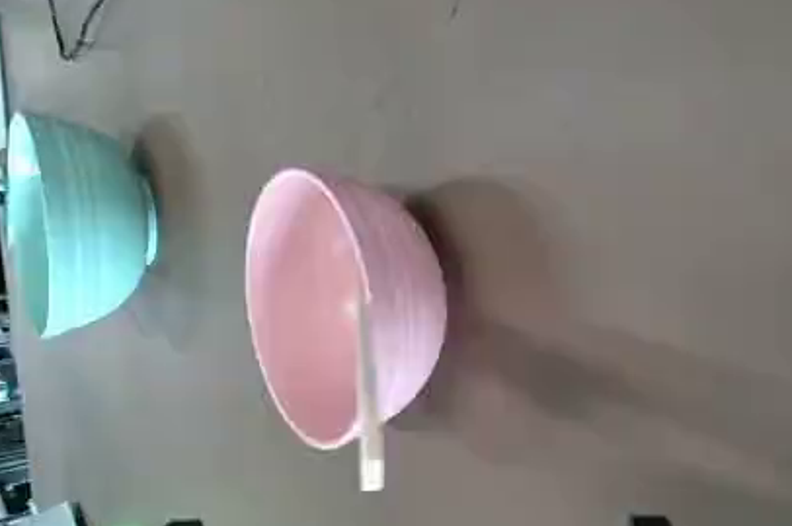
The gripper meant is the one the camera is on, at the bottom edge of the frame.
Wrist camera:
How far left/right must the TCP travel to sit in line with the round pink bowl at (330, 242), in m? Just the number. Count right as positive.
-0.057
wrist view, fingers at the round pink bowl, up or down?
up
